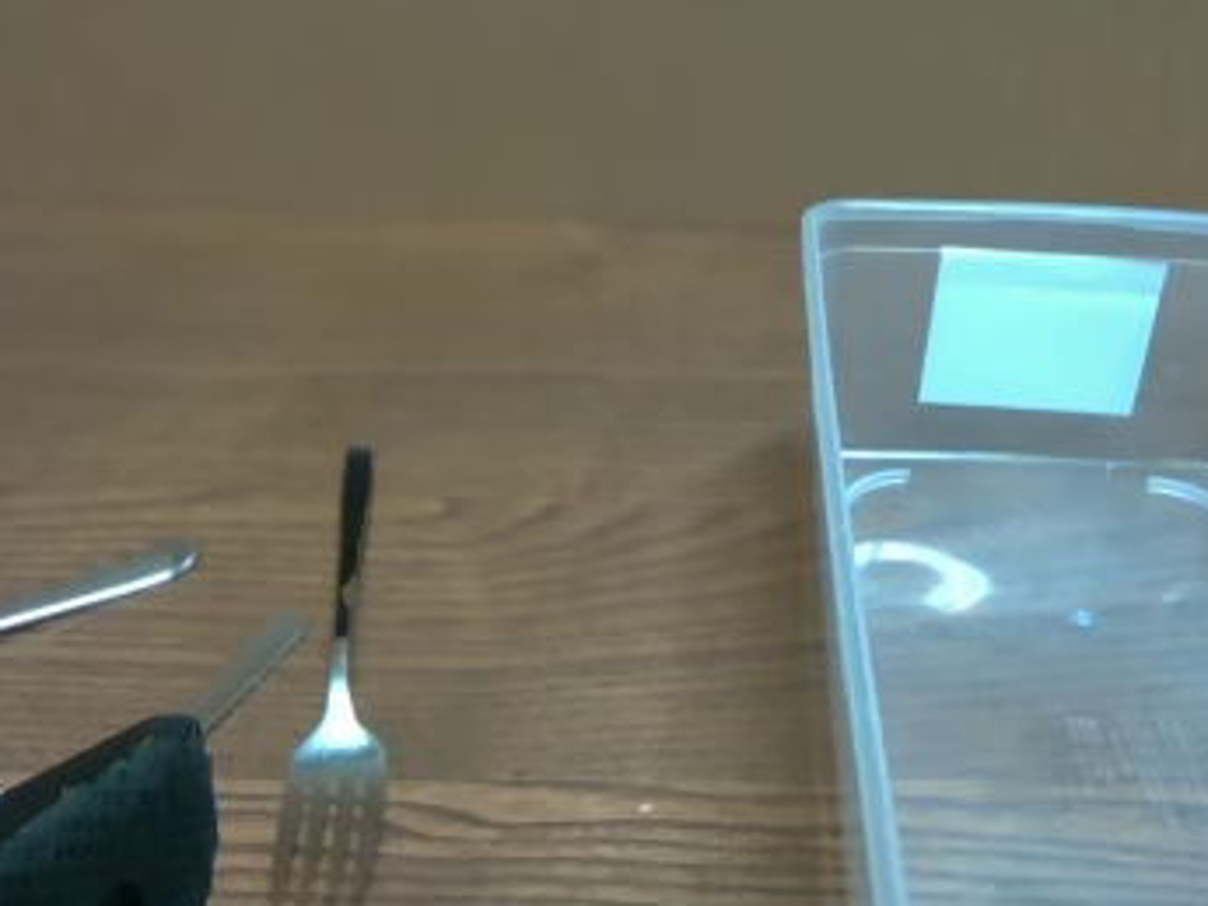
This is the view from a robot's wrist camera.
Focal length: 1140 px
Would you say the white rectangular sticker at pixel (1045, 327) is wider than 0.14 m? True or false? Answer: False.
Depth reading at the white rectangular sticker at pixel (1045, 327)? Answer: 0.409 m.
